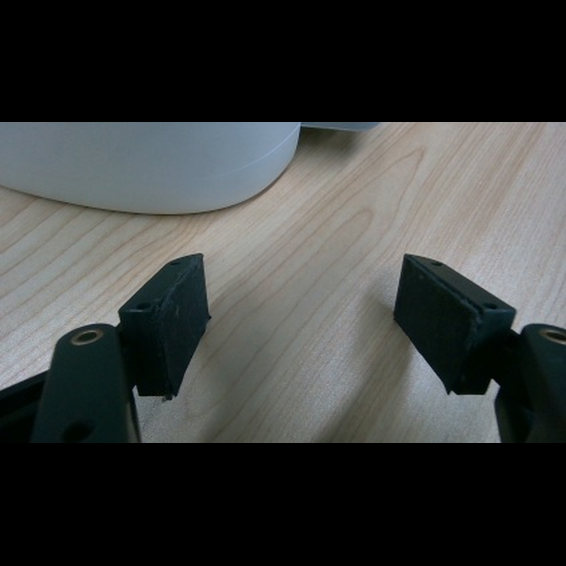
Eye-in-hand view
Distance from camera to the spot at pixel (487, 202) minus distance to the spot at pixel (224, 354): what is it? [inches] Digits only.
1

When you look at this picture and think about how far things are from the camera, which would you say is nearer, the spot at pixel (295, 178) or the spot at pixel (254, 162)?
spot at pixel (254, 162)

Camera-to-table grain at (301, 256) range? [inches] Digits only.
5

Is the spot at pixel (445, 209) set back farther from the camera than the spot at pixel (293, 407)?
Yes

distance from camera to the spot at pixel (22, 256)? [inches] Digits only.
4

